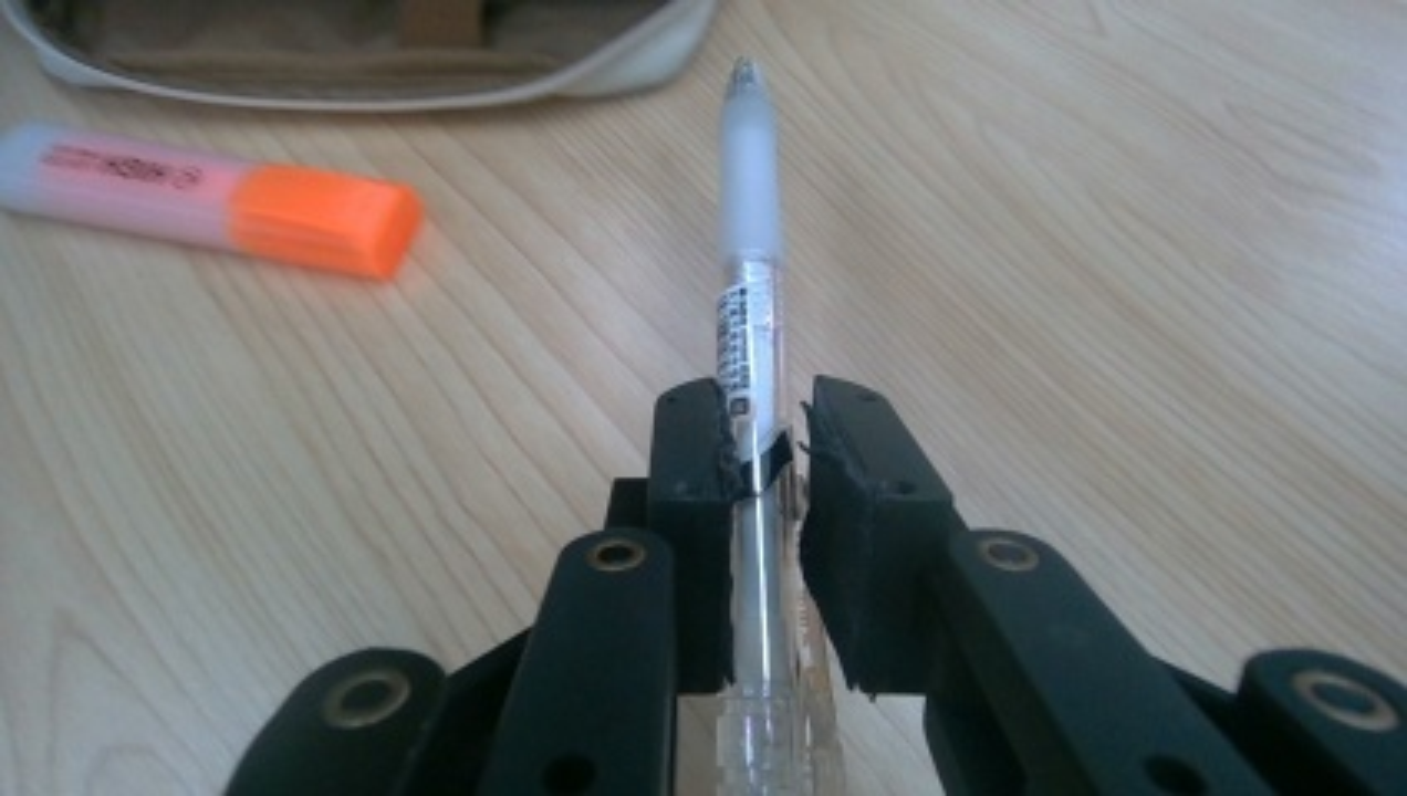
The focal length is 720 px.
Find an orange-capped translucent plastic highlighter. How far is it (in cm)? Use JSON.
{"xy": [290, 213], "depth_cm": 16.9}
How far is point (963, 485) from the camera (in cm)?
14.3
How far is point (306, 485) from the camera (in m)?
0.153
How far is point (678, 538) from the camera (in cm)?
7.3
